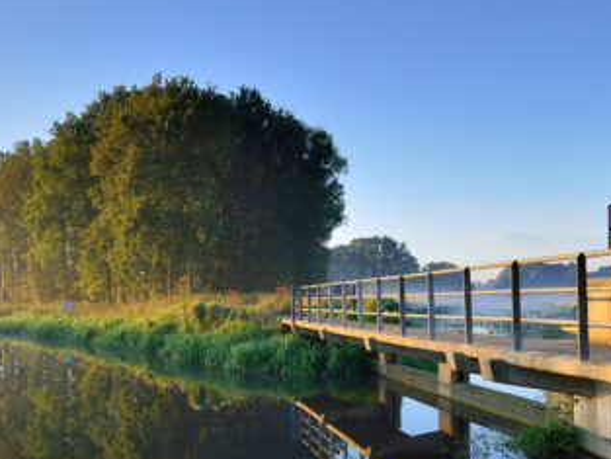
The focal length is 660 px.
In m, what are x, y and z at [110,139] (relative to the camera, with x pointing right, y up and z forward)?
(-12.45, 5.54, 41.22)

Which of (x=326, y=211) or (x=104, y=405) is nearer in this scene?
(x=104, y=405)

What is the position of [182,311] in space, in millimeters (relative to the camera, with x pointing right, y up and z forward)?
(-6310, -4182, 32411)

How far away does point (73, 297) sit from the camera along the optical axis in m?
56.2

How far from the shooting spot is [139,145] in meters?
39.8

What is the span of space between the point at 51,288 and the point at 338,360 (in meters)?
44.7

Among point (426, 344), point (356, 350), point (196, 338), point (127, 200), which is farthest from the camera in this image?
point (127, 200)

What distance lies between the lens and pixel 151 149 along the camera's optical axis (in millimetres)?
40047

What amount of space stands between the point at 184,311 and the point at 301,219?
1909 cm

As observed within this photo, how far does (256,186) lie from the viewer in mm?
47411

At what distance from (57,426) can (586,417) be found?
10135 millimetres

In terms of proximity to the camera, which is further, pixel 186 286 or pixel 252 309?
pixel 186 286

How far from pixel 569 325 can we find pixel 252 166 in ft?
132

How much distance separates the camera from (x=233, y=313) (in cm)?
2967

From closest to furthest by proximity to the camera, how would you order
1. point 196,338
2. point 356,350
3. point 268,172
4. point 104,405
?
point 104,405 < point 356,350 < point 196,338 < point 268,172

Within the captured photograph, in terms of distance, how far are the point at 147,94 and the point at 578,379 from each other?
35296 mm

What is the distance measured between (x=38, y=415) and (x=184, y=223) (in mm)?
24988

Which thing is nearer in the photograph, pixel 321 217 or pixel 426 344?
pixel 426 344

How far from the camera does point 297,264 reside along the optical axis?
4886 centimetres

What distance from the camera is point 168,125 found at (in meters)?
39.8

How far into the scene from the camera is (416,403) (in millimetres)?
16959

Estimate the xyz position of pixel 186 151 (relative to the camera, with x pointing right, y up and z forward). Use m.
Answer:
(-7.46, 4.64, 40.39)

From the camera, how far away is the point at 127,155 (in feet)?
129
